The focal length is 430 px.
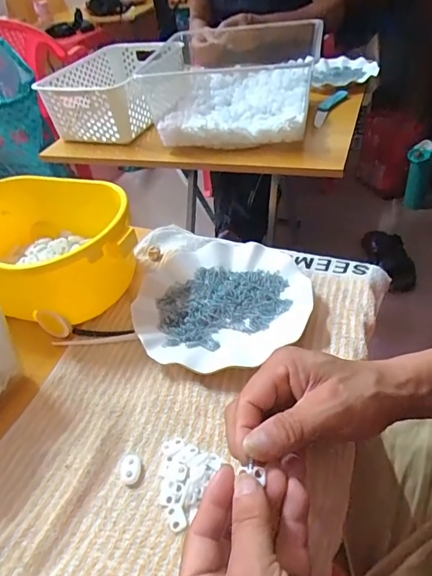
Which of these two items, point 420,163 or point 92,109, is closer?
point 92,109

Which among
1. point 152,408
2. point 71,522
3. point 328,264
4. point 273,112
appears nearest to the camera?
point 71,522

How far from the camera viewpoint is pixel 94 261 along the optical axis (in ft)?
1.383

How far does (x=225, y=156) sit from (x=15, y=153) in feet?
2.815

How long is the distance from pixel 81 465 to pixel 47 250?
0.293 meters

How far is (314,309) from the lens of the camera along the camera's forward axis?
1.450 feet

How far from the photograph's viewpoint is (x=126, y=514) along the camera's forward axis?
322 millimetres

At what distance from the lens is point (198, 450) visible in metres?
0.349

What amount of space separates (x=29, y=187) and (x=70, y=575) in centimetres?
42.6

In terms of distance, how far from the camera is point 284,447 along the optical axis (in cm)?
27.0

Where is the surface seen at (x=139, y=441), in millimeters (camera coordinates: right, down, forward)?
(-65, 130, 365)

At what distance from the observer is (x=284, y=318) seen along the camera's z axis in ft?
1.431

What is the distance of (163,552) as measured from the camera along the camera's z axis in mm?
300

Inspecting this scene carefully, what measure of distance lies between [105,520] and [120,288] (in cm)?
23.2

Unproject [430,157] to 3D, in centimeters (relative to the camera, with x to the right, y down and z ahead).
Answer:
(67.5, -41.0, 135.6)

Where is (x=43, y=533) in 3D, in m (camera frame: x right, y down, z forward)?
(-0.128, 0.182, 0.320)

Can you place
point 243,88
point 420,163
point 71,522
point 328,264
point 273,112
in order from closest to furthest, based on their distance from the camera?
point 71,522
point 328,264
point 273,112
point 243,88
point 420,163

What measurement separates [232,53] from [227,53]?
1.3 centimetres

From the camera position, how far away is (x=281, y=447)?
0.270 m

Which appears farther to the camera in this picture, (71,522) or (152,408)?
(152,408)

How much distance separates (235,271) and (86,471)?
0.855 ft

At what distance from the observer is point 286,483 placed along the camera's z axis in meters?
0.266

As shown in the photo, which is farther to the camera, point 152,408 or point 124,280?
point 124,280
